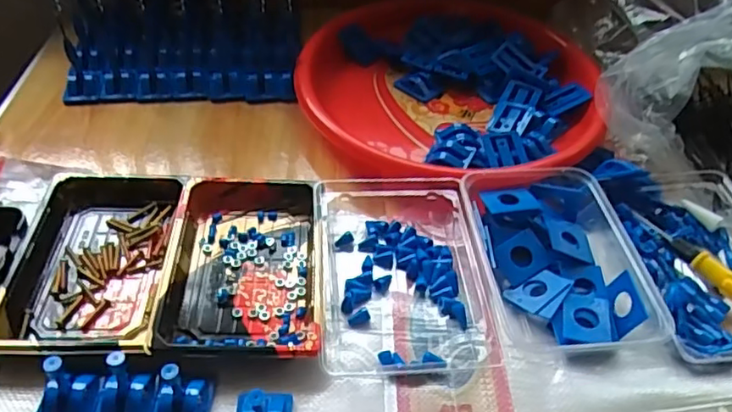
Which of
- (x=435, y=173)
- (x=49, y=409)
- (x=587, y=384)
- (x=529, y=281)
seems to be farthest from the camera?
(x=435, y=173)

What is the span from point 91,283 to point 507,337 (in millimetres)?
304

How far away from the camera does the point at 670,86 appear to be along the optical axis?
531mm

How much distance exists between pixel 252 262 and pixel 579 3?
47.9 cm

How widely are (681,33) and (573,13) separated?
0.504ft

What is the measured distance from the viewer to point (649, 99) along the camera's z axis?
21.45 inches

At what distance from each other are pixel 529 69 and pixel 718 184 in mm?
210

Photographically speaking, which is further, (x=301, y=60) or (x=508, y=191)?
(x=301, y=60)

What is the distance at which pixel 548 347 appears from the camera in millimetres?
417

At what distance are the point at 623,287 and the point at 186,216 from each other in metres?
0.332

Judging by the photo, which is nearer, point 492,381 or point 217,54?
point 492,381

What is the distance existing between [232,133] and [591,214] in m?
0.336

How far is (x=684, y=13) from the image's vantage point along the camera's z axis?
54.6 cm

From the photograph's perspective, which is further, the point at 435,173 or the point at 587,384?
the point at 435,173

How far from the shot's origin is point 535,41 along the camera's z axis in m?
0.664

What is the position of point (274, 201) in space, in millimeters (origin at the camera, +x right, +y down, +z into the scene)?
(-78, -4, 505)

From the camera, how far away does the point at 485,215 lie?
0.475 metres

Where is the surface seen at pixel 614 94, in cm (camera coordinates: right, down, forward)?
(23.7, -10.6, 56.8)

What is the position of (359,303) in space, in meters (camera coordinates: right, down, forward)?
(-0.005, 0.071, 0.435)

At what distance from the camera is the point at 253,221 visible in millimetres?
486

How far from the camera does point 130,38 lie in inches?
25.36

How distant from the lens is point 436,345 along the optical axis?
41.5cm

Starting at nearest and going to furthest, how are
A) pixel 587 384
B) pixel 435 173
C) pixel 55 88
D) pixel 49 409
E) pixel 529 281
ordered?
pixel 49 409 → pixel 587 384 → pixel 529 281 → pixel 435 173 → pixel 55 88
